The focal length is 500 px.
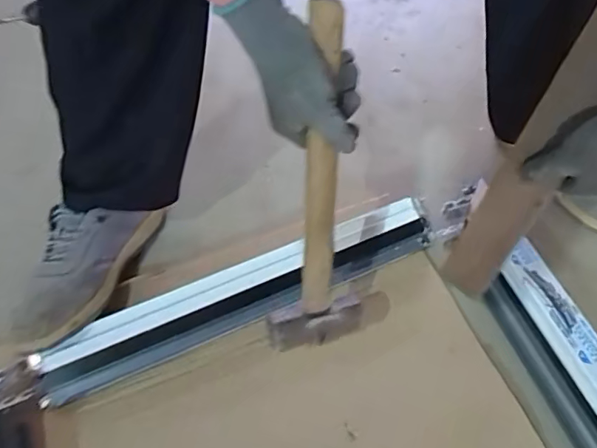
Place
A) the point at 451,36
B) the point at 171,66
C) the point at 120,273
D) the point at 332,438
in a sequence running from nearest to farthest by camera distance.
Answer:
1. the point at 171,66
2. the point at 332,438
3. the point at 120,273
4. the point at 451,36

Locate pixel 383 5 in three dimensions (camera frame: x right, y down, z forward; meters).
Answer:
(0.207, -0.532, 1.173)

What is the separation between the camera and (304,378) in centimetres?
70.1

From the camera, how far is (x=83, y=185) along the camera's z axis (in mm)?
689

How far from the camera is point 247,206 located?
81.0 cm

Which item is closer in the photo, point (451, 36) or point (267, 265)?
point (267, 265)

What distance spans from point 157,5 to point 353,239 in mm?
394

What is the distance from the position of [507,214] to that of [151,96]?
16.74 inches

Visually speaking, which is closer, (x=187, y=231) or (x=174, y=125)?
(x=174, y=125)

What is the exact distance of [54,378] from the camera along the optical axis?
65.8 centimetres

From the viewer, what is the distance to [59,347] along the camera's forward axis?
671 millimetres

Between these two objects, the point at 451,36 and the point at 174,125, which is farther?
the point at 451,36

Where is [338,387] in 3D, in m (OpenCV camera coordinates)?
(0.057, 0.221, 0.696)

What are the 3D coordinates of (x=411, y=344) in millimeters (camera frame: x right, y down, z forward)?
(158, 166, 690)

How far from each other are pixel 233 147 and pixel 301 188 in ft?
0.856

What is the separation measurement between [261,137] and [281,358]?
49.0cm

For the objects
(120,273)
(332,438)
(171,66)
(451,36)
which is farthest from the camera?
(451,36)

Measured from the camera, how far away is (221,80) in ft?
3.174

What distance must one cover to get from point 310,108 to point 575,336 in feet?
1.374

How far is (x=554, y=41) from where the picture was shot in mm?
562

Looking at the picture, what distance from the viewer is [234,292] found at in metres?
0.704

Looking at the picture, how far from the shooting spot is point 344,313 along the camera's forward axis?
555 millimetres

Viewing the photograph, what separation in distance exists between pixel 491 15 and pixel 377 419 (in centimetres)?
54.8
